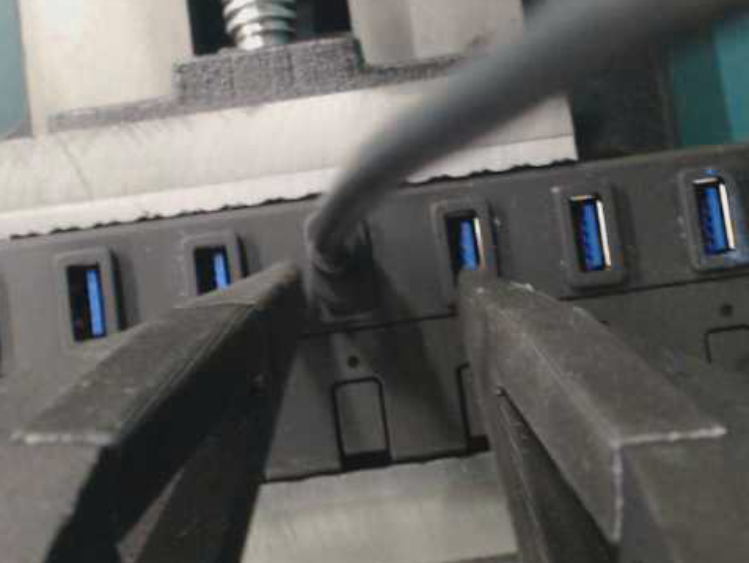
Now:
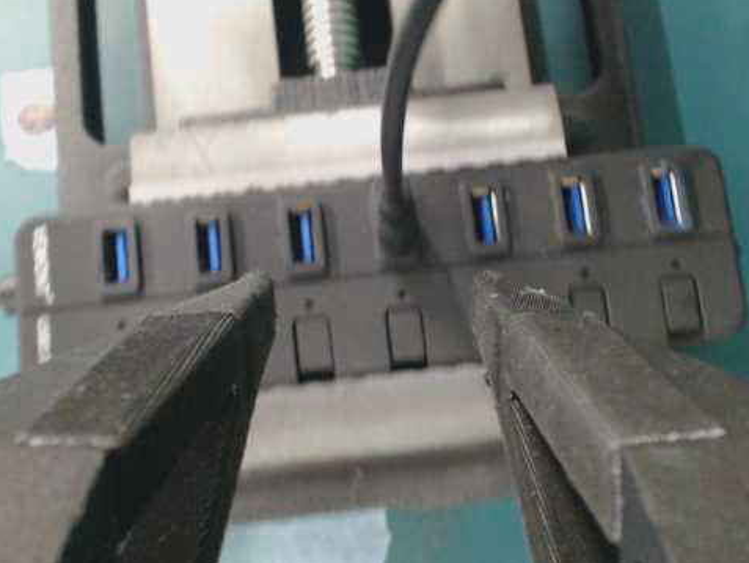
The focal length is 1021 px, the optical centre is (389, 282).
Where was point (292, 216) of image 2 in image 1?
[201, 255]
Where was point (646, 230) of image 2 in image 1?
[686, 263]
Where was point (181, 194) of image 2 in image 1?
[49, 226]
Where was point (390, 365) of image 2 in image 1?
[339, 463]
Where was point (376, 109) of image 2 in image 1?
[315, 97]
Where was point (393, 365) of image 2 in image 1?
[344, 463]
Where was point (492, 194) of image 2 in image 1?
[475, 217]
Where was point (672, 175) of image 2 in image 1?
[723, 185]
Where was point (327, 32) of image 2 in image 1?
out of view
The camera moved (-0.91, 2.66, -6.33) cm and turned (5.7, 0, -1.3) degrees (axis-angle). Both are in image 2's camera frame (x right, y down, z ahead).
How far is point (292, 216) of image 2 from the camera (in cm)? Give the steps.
In image 1: (201, 255)
Lens distortion: small
With the camera's turn undone = (201, 255) rotated by (-5.7, 0, 1.3) degrees = (200, 352)
Disparity in y = 352 - 216 = 136 px
Pixels from centre = 352 - 282 = 70 px
Depth = (focal length · move down - pixels from centre · move ahead) / disparity = (1021 · 2.66 - 70 · (-6.33)) / 136 = (2715.86 - (-443.1)) / 136 = 3158.96 / 136 = 23.2 cm
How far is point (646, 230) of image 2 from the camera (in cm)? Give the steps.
In image 1: (686, 263)
Lens distortion: small
With the camera's turn undone = (686, 263) rotated by (-5.7, 0, 1.3) degrees = (686, 372)
Disparity in y = 372 - 230 = 142 px
Pixels from centre = 372 - 282 = 90 px
Depth = (focal length · move down - pixels from centre · move ahead) / disparity = (1021 · 2.66 - 90 · (-6.33)) / 142 = (2715.86 - (-569.7)) / 142 = 3285.56 / 142 = 23.1 cm
